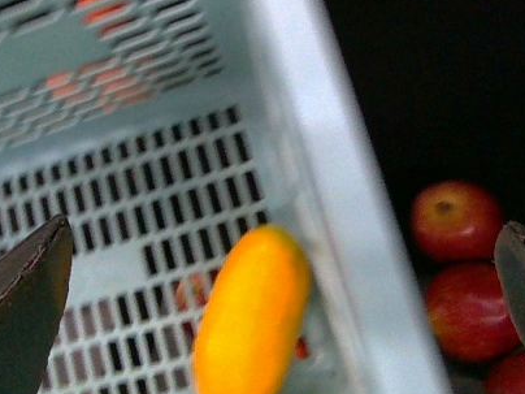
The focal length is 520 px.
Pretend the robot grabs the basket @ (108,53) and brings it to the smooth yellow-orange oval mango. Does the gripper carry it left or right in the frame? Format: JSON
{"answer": "right"}

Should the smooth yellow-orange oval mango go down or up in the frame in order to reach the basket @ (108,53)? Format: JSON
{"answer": "up"}

